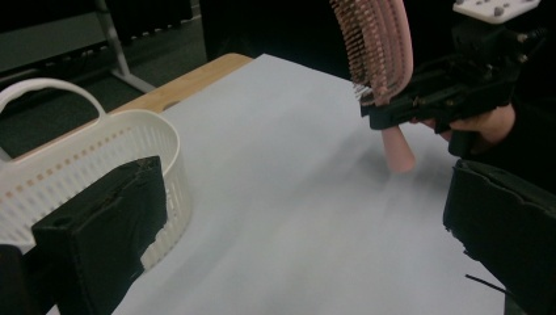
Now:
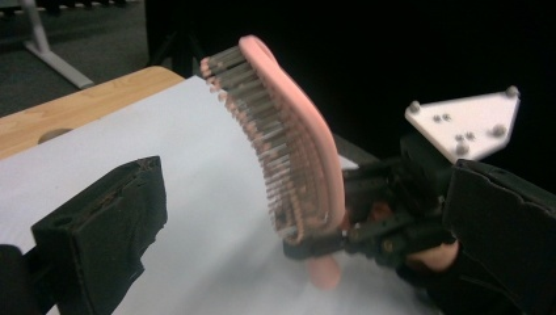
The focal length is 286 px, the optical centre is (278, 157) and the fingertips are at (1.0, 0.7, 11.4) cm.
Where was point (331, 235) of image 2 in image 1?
[404, 103]
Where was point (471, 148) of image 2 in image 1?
[506, 10]
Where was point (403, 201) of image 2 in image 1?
[459, 79]
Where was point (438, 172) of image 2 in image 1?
[484, 38]
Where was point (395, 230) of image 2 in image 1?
[454, 94]
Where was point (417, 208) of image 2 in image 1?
[472, 77]
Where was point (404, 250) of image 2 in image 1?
[464, 106]
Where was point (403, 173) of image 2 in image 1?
[460, 56]
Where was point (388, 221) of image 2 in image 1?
[448, 90]
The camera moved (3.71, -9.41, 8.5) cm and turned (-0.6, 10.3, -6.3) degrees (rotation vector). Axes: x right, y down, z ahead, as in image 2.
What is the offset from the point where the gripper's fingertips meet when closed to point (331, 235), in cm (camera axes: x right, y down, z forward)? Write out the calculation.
In image 1: (404, 103)
Lens distortion: small
Corrected for the turn = (404, 103) rotated by (0.6, -10.3, 6.3) degrees = (352, 114)
Shift in y = 114 − 235 = -121 px
Pixels from centre = 114 − 157 = -43 px
Depth = (focal length × move down − pixels from centre × move ahead) ÷ shift = (286 × (-9.41) − (-43) × 8.5) ÷ (-121) = (-2691.26 − (-365.5)) ÷ (-121) = -2325.76 ÷ (-121) = 19.2 cm
Right of the camera = (x − centre x) × depth ÷ focal length = (331 − 278) × 19.2 ÷ 286 = 3.6 cm
Down from the camera = (y − centre y) × depth ÷ focal length = (235 − 157) × 19.2 ÷ 286 = 5.2 cm
From the fingertips = (right, down, depth) − fingertips = (3.6, 5.2, 19.2) − (1.0, 0.7, 11.4) = (2.6, 4.5, 7.8) cm
Between the fingers? no
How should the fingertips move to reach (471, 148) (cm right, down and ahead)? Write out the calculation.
In image 1: (506, 10)
Lens distortion: small
Corrected for the turn = (506, 10) rotated by (0.6, -10.3, 6.3) degrees = (445, 44)
Shift in y = 44 − 148 = -104 px
Pixels from centre = 44 − 157 = -113 px
Depth = (focal length × move down − pixels from centre × move ahead) ÷ shift = (286 × (-9.41) − (-113) × 8.5) ÷ (-104) = (-2691.26 − (-960.5)) ÷ (-104) = -1730.76 ÷ (-104) = 16.6 cm
Right of the camera ≈ 11.4 cm
Down from the camera ≈ -0.5 cm
From the fingertips = (right, down, depth) − fingertips = (11.4, -0.5, 16.6) − (1.0, 0.7, 11.4) = (10.4, -1.2, 5.2) cm
Between the fingers? no
